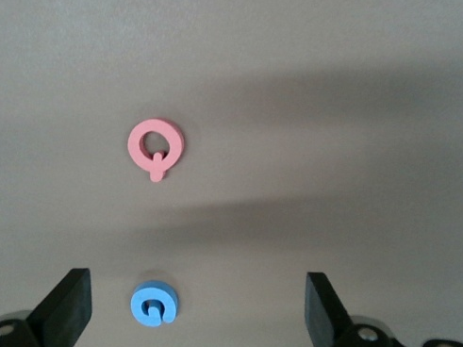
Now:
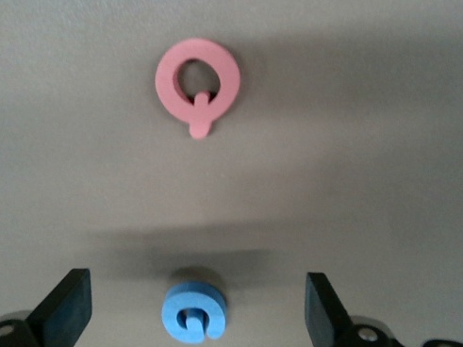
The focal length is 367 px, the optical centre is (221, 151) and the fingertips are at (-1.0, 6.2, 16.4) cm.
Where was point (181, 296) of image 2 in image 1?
[144, 291]
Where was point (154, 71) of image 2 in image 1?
[127, 136]
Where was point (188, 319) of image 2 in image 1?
[149, 308]
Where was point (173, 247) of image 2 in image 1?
[139, 255]
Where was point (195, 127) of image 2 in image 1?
[154, 175]
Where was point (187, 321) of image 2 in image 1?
[149, 309]
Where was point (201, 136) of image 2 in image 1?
[157, 180]
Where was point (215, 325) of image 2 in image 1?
[169, 313]
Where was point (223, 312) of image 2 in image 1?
[174, 303]
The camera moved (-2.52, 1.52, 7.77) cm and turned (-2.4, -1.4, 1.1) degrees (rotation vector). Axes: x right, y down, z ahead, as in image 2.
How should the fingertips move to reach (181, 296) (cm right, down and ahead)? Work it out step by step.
Match in image 1: (144, 291)
Lens distortion: small
With the camera's turn undone = (144, 291) rotated by (2.4, 1.4, -1.1) degrees = (157, 274)
Shift in x = 157 - 181 = -24 px
Pixels from centre = 157 - 221 = -64 px
Depth = (focal length × move right - pixels from centre × move ahead) / shift = (367 × (-2.52) - (-64) × 7.77) / (-24) = (-924.84 - (-497.28)) / (-24) = -427.56 / (-24) = 17.8 cm
Right of the camera = (x - centre x) × depth / focal length = (181 - 221) × 17.8 / 367 = -1.9 cm
Down from the camera = (y - centre y) × depth / focal length = (296 - 151) × 17.8 / 367 = 7.0 cm
Offset = (right, down, depth) - fingertips = (-1.9, 7.0, 17.8) - (-1.0, 6.2, 16.4) = (-0.9, 0.8, 1.4) cm
Between the fingers? maybe
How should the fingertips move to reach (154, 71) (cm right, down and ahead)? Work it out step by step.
Match in image 1: (127, 136)
Lens distortion: small
With the camera's turn undone = (127, 136) rotated by (2.4, 1.4, -1.1) degrees = (136, 122)
Shift in y = 122 - 71 = 51 px
Pixels from centre = 122 - 151 = -29 px
Depth = (focal length × move down - pixels from centre × move ahead) / shift = (367 × 1.52 - (-29) × 7.77) / 51 = (557.84 - (-225.33)) / 51 = 783.17 / 51 = 15.4 cm
Right of the camera = (x - centre x) × depth / focal length = (154 - 221) × 15.4 / 367 = -2.8 cm
Down from the camera = (y - centre y) × depth / focal length = (71 - 151) × 15.4 / 367 = -3.4 cm
Offset = (right, down, depth) - fingertips = (-2.8, -3.4, 15.4) - (-1.0, 6.2, 16.4) = (-1.8, -9.6, -1.0) cm
Between the fingers? no
